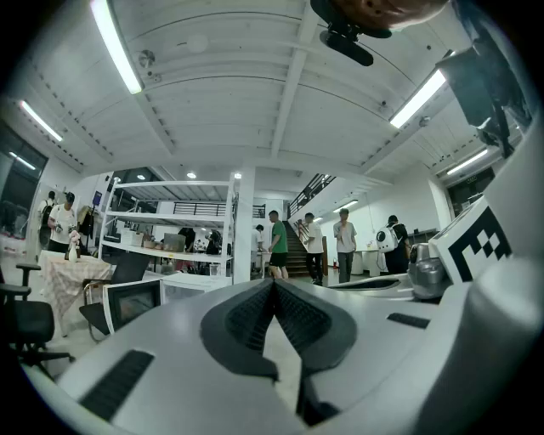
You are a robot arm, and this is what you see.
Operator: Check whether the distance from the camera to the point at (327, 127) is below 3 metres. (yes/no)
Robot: yes
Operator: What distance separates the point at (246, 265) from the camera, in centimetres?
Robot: Around 160.3 centimetres.
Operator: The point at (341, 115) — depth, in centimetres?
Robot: The depth is 140.3 centimetres.
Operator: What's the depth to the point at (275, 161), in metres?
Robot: Approximately 2.135 metres.
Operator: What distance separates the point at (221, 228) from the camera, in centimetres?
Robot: I'd estimate 182.1 centimetres.
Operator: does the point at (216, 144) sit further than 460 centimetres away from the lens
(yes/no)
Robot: no
